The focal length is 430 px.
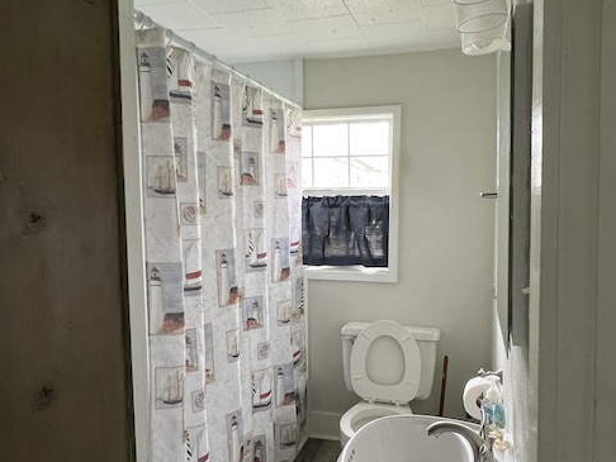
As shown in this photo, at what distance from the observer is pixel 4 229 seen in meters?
0.71

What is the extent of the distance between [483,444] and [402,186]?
1651 mm

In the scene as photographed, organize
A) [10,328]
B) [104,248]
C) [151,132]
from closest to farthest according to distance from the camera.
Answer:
[10,328]
[104,248]
[151,132]

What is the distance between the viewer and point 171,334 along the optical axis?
1.45 m

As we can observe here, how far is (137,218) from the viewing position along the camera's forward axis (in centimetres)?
108

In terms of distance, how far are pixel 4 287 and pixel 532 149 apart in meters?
0.83

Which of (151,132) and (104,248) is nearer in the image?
(104,248)

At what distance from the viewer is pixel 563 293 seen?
0.46 m

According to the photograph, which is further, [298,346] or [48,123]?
[298,346]

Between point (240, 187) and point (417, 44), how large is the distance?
1.29 meters

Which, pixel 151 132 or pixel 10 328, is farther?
pixel 151 132

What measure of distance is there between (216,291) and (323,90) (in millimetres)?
1484

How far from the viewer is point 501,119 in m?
1.33

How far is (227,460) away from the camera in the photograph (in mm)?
1850

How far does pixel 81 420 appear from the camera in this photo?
880 millimetres

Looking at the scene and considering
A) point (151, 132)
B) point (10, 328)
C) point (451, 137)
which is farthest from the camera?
point (451, 137)

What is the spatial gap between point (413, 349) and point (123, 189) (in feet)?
5.91

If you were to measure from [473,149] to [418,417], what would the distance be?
1.55 m

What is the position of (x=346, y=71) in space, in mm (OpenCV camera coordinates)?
(238, -966, 2584)

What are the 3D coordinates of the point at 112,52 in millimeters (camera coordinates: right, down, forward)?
(-420, -387, 960)

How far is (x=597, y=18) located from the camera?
0.43m

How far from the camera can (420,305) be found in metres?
2.51

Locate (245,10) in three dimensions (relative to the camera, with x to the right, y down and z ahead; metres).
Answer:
(-0.28, -1.00, 1.98)
